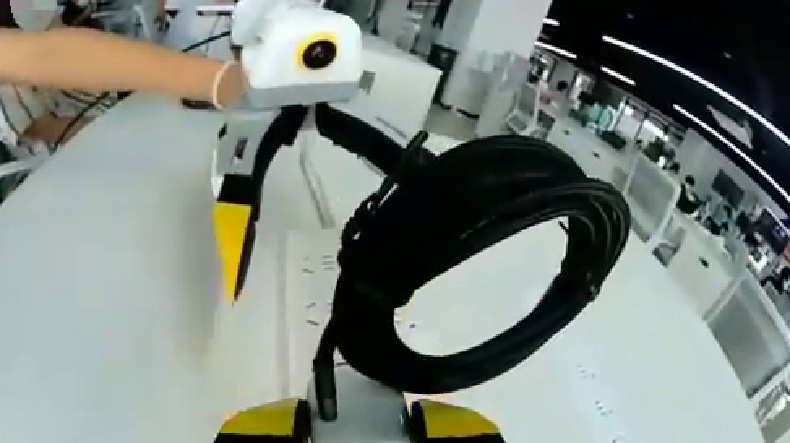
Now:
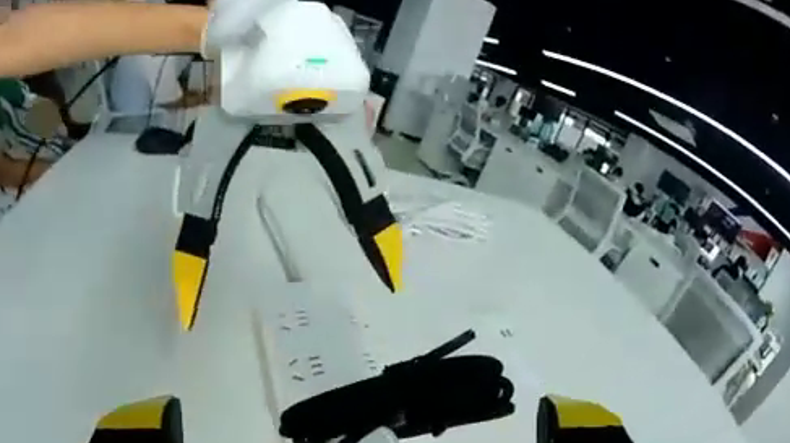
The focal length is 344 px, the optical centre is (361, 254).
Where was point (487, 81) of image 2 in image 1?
[547, 64]
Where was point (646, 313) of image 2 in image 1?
[691, 312]
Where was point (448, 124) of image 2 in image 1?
[506, 103]
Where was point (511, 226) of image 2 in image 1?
hidden
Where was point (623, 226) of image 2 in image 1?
[676, 221]
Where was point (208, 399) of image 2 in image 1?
[217, 338]
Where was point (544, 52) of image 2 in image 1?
[604, 38]
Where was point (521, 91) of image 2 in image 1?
[581, 76]
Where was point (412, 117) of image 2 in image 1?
[470, 94]
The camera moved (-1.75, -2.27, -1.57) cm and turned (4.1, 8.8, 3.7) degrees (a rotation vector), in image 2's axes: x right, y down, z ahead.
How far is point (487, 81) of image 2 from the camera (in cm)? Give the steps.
In image 1: (547, 64)
Lens distortion: too large to triangulate
Depth by eye ≈ 463.7 cm
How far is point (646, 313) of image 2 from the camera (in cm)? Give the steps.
In image 1: (691, 312)
Lens distortion: too large to triangulate
Depth by eye ≈ 59.7 cm
